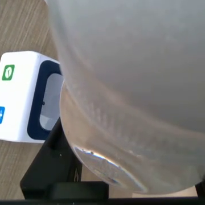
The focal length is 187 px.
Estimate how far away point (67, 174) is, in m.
0.073
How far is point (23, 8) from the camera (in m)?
0.221
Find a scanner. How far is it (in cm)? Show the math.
Position in the image: (17, 97)
Opposite edges: (16, 142), (38, 53)
Span in the image = √((38 - 16)² + (142 - 53)²) = 92 px
Physical span ≈ 8.7 cm
Distance from the camera = focal length × physical span / span in the image = 187 × 8.7 / 92 = 17.7 cm
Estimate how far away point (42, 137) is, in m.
0.190
